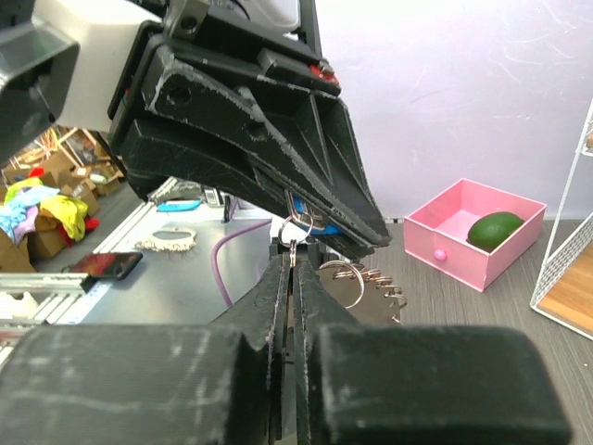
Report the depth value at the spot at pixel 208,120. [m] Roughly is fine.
I'd estimate 0.14 metres.

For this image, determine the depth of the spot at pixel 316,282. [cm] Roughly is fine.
It's 11 centimetres away.

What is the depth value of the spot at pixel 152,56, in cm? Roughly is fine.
I'd estimate 13 centimetres.

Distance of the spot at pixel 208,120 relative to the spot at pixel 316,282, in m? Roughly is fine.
Around 0.08 metres, point to point.

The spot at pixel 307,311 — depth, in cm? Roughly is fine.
Somewhere near 9 centimetres.

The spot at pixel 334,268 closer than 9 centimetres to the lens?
No.

